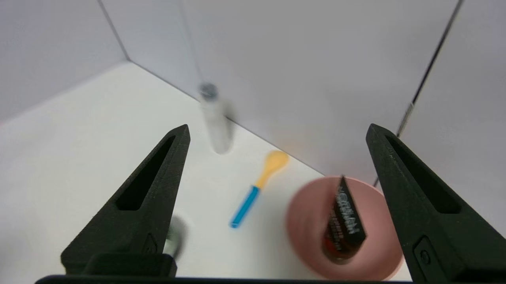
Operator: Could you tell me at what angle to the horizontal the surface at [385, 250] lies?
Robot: 62 deg.
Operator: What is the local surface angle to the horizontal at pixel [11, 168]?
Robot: 0 deg.
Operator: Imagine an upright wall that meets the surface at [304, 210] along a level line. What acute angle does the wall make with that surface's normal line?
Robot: 61 deg.
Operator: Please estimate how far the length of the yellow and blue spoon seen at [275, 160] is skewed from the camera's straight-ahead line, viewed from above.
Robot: 40 deg.
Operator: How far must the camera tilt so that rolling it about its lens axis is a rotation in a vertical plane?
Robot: 47 deg.
